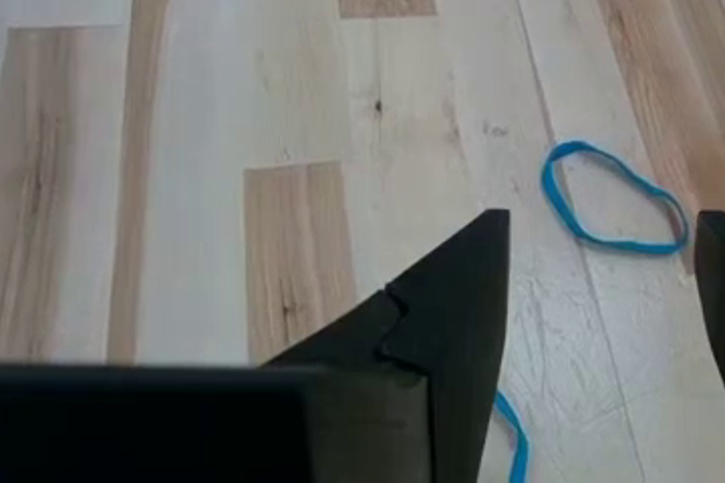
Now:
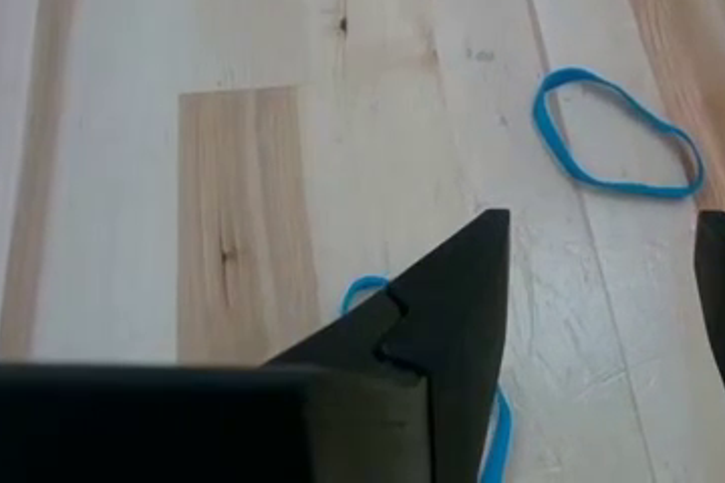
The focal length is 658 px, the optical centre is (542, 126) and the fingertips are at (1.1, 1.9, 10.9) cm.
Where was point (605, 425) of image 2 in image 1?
[607, 453]
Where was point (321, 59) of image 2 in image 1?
[360, 137]
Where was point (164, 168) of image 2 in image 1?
[233, 234]
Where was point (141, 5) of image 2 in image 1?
[210, 92]
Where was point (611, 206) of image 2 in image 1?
[609, 261]
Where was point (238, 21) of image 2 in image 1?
[290, 105]
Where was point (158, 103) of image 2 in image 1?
[226, 178]
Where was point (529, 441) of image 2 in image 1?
[543, 468]
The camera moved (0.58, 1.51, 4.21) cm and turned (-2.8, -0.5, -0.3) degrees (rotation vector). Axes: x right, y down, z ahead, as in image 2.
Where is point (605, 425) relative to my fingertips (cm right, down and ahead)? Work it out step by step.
Match in image 1: (607, 453)
Lens distortion: small, but the shift is too small to rely on once the turn is undone
Depth by eye ≈ 20.7 cm
Right of the camera = (x - centre x) * depth / focal length = (605 - 542) * 20.7 / 658 = 2.0 cm
Down from the camera = (y - centre y) * depth / focal length = (425 - 126) * 20.7 / 658 = 9.4 cm
From the fingertips = (right, down, depth) - fingertips = (2.0, 9.4, 20.7) - (1.1, 1.9, 10.9) = (0.9, 7.5, 9.8) cm
Between the fingers? no
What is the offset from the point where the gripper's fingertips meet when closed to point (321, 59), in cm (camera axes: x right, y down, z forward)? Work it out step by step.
Match in image 1: (360, 137)
Lens distortion: small
With the camera's turn undone = (360, 137) rotated by (2.8, 0.5, 0.3) degrees = (366, 104)
Parallax in x = 366 - 321 = 45 px
Pixels from centre = 366 - 542 = -176 px
Depth = (focal length * move right - pixels from centre * move ahead) / parallax = (658 * 0.58 - (-176) * 4.21) / 45 = (381.64 - (-740.96)) / 45 = 1122.6 / 45 = 24.9 cm
Right of the camera = (x - centre x) * depth / focal length = (321 - 542) * 24.9 / 658 = -8.4 cm
Down from the camera = (y - centre y) * depth / focal length = (59 - 126) * 24.9 / 658 = -2.5 cm
From the fingertips = (right, down, depth) - fingertips = (-8.4, -2.5, 24.9) - (1.1, 1.9, 10.9) = (-9.5, -4.4, 14.0) cm
Between the fingers? no
